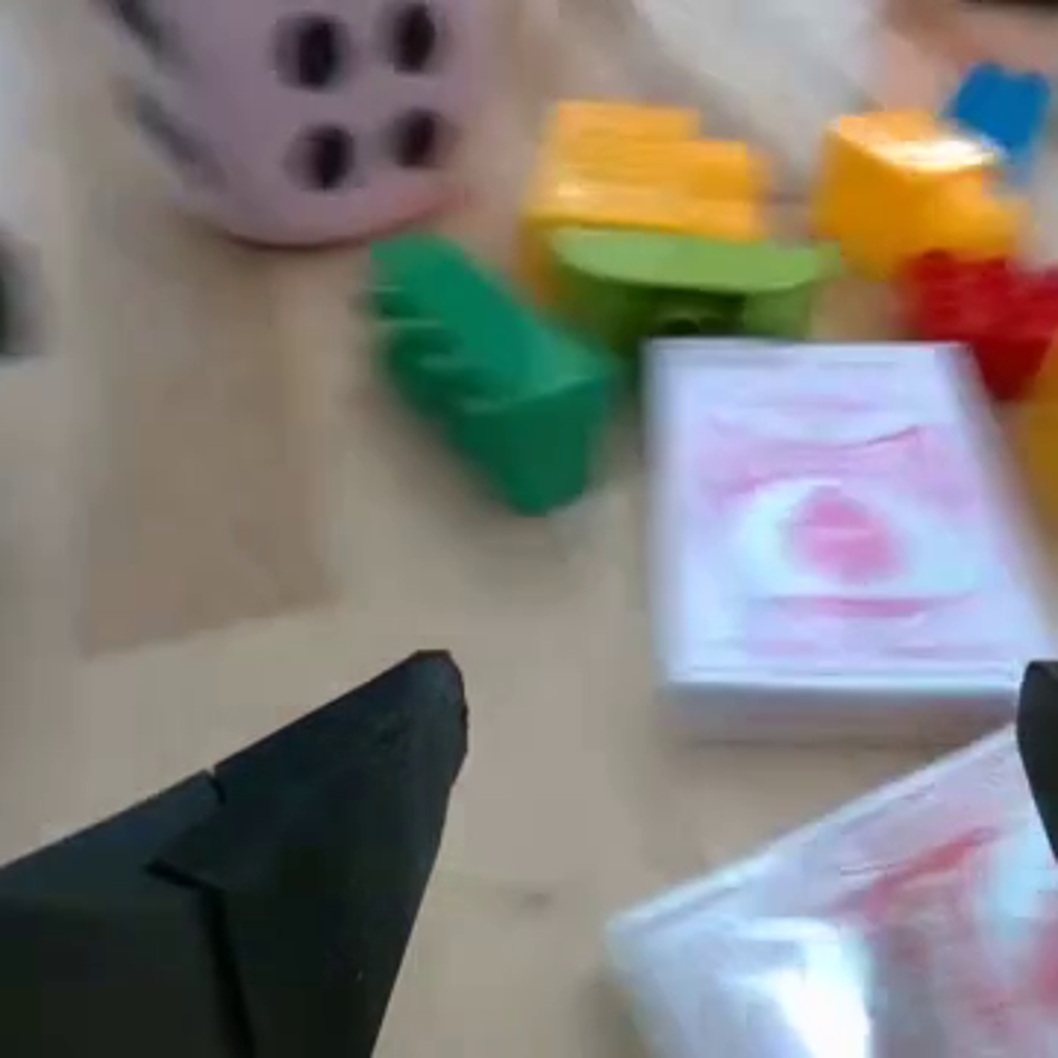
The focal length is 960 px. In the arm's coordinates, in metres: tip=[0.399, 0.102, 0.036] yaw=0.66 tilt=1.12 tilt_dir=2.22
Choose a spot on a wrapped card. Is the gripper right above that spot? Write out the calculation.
Wrapped card: pixel (933, 927)
Where the gripper would land: (713, 890)
Gap right in the picture ≈ 0.028 m
Gap up in the picture ≈ -0.013 m
Picture right, in the arm's axes = (cos(yaw), sin(yaw)) = (cos(0.66), sin(0.66)) = (0.790, 0.613)
Picture up, in the arm's axes = (-sin(yaw), cos(yaw)) = (-0.613, 0.790)
Move = gap right * picture right + gap up * picture up = 0.028 * (0.790, 0.613) + (-0.013) * (-0.613, 0.790) = (0.030, 0.007) m
Goal = tip + move = (0.399, 0.102) + (0.030, 0.007) = (0.429, 0.109) m
Distance to move = sqrt(0.030^2 + 0.007^2) = 0.031 m
Lined up (within 0.02 m)? 0.031 >= 0.02, so no
